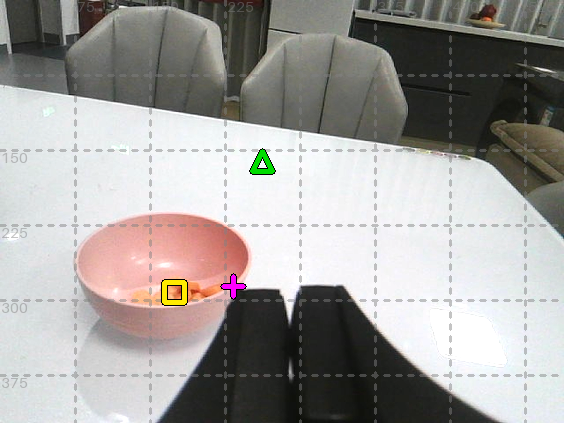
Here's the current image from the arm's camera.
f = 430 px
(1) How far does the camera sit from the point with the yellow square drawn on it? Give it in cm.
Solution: 38.0
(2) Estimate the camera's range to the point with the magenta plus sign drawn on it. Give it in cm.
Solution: 32.6
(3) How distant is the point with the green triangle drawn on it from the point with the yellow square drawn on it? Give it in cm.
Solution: 37.6
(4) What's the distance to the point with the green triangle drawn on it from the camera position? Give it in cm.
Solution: 72.1
